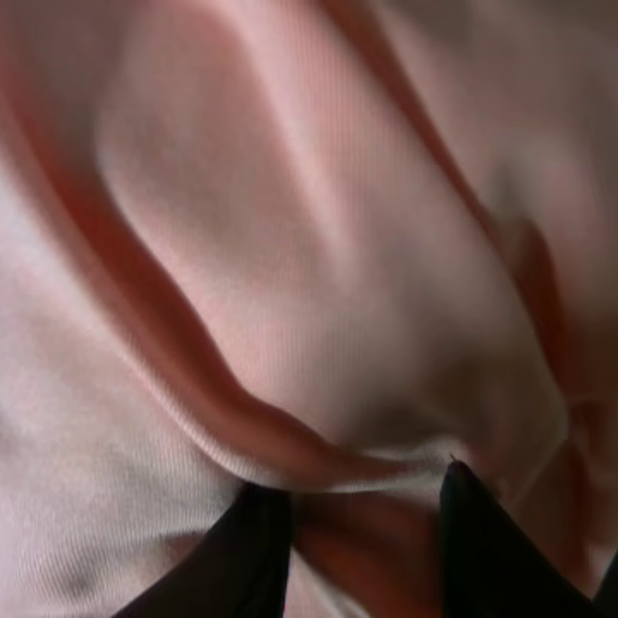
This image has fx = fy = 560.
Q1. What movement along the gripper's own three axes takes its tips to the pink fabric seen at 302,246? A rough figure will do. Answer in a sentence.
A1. Getting the fingertips onto the pink fabric seen at 302,246 requires moving 1 centimeter left, 4 centimeters up and 1 centimeter forward.

